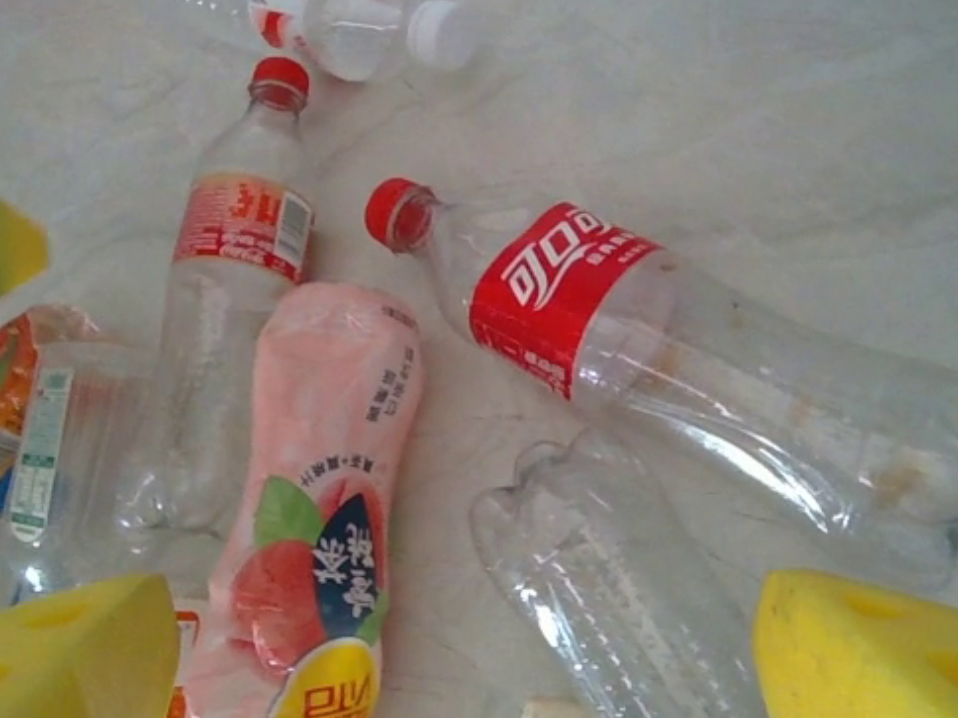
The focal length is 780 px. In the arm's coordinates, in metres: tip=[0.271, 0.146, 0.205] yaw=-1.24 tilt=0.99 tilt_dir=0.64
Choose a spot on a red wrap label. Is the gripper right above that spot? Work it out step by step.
Red wrap label: pixel (563, 297)
Where the gripper would land: (703, 666)
Offset right in the picture: about -0.022 m
Offset up in the picture: about 0.110 m
Picture right, in the arm's axes = (cos(yaw), sin(yaw)) = (cos(-1.24), sin(-1.24)) = (0.325, -0.946)
Picture up, in the arm's axes = (-sin(yaw), cos(yaw)) = (0.946, 0.325)
Move = offset right * picture right + offset up * picture up = -0.022 * (0.325, -0.946) + 0.110 * (0.946, 0.325) = (0.097, 0.057) m
Target = tip + move = (0.271, 0.146) + (0.097, 0.057) = (0.368, 0.203) m
Distance to move = sqrt(0.097^2 + 0.057^2) = 0.113 m
Lined up (within 0.02 m)? 0.113 >= 0.02, so no
